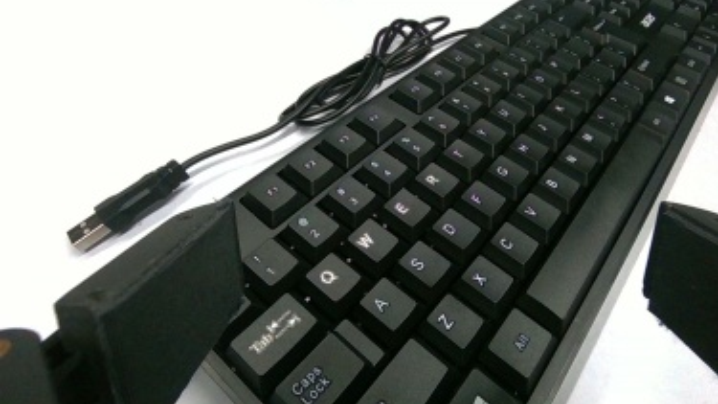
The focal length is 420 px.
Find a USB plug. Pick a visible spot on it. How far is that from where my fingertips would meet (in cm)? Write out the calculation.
Where the fingertips would meet: at (441, 215), depth: about 11.4 cm
USB plug: at (125, 207), depth: about 15.8 cm
Forward = object depth - fingertip depth = 15.8 - 11.4 = 4.4 cm
Right of the fingertips: about -11.7 cm
Down from the fingertips: about 0.0 cm
Total distance = sqrt(forward^2 + right^2 + down^2) = sqrt(4.4^2 + (-11.7)^2 + 0.0^2) = 12.5 cm
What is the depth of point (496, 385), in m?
0.118
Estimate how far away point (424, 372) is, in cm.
11.8
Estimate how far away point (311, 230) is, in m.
0.144
